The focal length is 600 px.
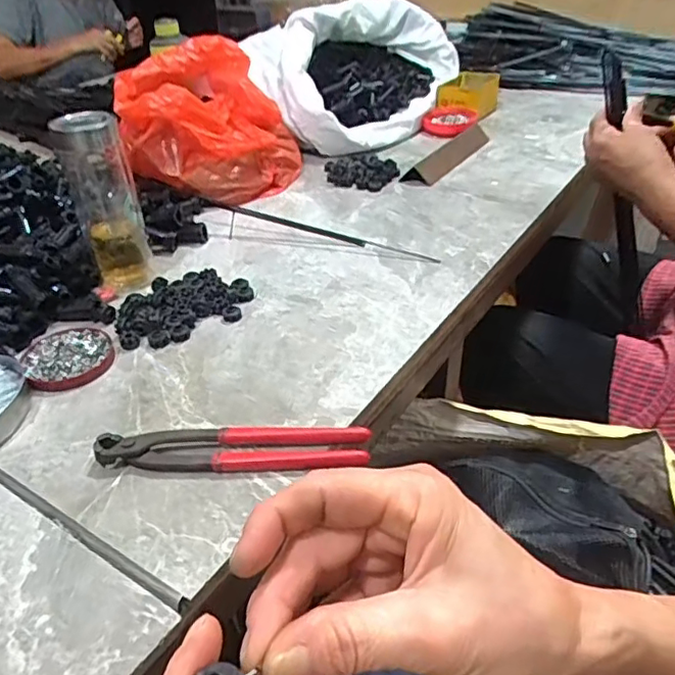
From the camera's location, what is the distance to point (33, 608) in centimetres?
34.7

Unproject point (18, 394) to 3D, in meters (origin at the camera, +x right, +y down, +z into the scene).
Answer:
(-0.270, 0.049, 0.497)

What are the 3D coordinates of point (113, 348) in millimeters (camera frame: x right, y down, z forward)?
(-211, 11, 557)

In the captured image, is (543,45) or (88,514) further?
(543,45)

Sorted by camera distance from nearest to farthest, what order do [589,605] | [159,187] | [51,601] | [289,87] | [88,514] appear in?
[589,605], [51,601], [88,514], [159,187], [289,87]

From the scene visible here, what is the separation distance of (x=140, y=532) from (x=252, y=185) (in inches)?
21.58

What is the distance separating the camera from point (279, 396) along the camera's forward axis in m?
0.496

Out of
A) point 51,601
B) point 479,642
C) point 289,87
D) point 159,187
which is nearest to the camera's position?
point 479,642

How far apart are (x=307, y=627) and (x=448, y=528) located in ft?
0.197

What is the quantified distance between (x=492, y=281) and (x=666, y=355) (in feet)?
0.830

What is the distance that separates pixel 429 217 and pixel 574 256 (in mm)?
341

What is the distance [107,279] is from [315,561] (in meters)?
0.530

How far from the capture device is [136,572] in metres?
0.366

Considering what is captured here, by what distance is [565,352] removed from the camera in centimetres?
80.9

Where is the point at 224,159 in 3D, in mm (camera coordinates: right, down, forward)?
(-152, -237, 804)

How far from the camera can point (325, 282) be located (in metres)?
0.642

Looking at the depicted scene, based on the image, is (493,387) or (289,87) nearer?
(493,387)

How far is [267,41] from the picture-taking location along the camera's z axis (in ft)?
3.359

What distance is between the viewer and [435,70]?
42.71 inches

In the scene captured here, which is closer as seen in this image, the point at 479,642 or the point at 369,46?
the point at 479,642

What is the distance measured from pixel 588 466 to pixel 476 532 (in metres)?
0.495

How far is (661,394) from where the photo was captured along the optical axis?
70.6cm

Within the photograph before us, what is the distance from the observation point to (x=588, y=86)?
3.658ft
